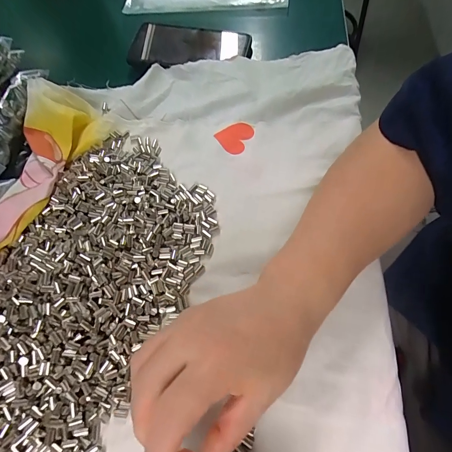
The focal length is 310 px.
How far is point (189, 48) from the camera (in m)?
0.412
